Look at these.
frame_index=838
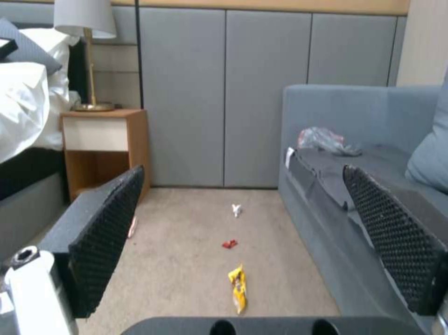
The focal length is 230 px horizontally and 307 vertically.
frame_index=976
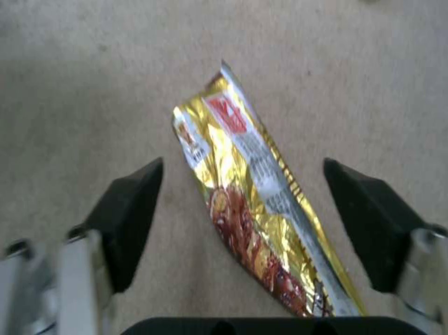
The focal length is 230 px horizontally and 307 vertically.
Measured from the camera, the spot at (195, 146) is 0.16 m away.
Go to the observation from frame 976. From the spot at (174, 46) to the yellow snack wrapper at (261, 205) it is 0.12 m.
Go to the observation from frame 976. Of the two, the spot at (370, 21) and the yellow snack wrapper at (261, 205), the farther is the spot at (370, 21).
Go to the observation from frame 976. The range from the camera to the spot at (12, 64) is 0.16 m.
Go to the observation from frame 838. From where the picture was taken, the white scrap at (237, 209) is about 1.37 m away.
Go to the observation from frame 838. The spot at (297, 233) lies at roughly 1.20 m from the camera.
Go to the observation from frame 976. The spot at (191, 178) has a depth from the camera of 0.18 m.
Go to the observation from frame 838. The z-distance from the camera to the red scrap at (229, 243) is 1.12 m.
